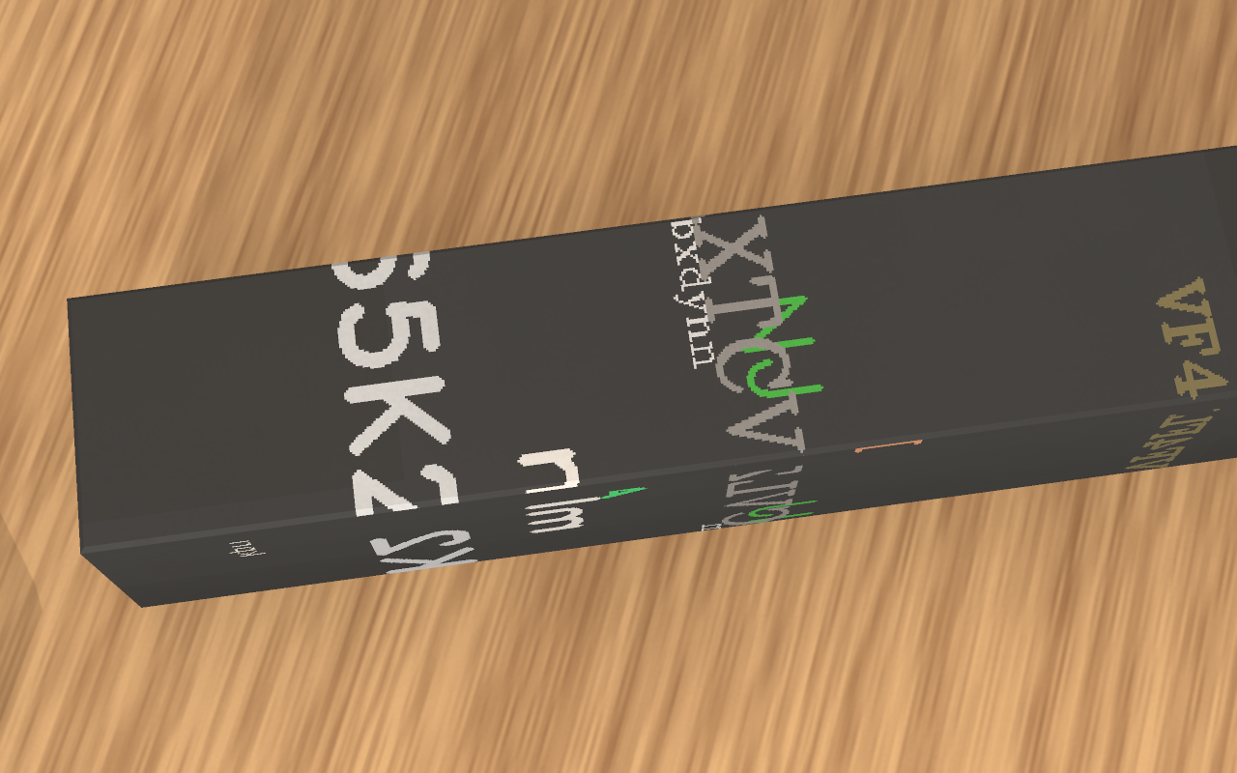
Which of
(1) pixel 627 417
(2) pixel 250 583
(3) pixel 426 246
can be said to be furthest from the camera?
(3) pixel 426 246

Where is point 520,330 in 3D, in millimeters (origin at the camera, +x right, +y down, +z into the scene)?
(-15, -9, 308)

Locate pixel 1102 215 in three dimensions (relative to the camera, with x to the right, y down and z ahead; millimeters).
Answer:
(77, -27, 314)

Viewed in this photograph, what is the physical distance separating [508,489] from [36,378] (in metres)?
0.101

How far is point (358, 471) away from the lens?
301 mm

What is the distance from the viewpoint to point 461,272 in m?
0.312

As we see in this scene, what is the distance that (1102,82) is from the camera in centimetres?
36.7

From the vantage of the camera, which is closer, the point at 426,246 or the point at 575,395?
the point at 575,395

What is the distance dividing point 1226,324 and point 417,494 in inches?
5.09

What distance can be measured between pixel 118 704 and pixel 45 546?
0.031 metres

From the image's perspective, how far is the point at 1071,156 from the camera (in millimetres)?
362

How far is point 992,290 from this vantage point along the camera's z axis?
1.017 feet

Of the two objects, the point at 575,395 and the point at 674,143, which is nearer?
the point at 575,395

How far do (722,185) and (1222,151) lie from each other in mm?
90

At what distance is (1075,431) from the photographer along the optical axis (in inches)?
12.25

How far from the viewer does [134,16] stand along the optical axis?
0.372 m

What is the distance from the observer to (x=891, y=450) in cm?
30.7

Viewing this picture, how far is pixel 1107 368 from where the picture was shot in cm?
30.6

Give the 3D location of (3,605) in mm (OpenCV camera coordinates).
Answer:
(-106, 38, 337)

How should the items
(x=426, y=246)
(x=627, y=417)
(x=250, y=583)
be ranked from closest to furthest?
(x=627, y=417) < (x=250, y=583) < (x=426, y=246)

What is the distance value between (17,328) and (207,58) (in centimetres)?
6.2

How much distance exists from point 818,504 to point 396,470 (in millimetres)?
75

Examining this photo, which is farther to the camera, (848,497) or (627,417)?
(848,497)
